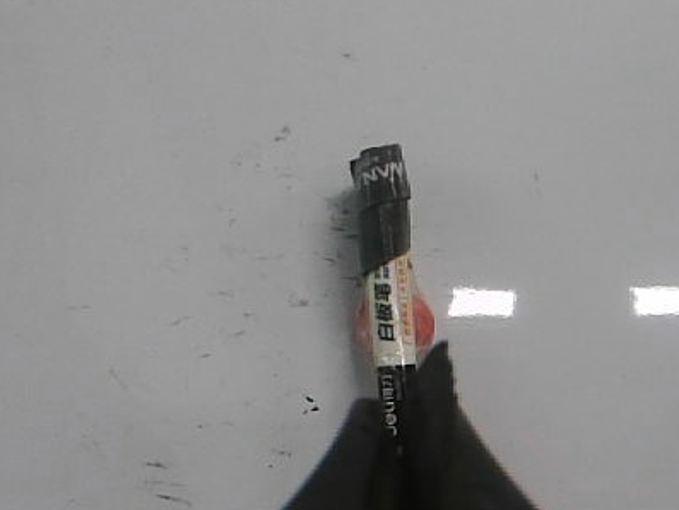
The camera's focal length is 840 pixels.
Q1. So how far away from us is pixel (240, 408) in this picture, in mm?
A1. ~325mm

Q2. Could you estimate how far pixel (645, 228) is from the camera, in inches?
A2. ~12.8in

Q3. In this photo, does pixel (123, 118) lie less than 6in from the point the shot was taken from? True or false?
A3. false

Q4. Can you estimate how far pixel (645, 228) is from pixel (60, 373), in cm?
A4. ~23.4cm

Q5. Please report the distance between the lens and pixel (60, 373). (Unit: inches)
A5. ~13.0in

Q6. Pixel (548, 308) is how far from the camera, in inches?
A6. ~12.7in

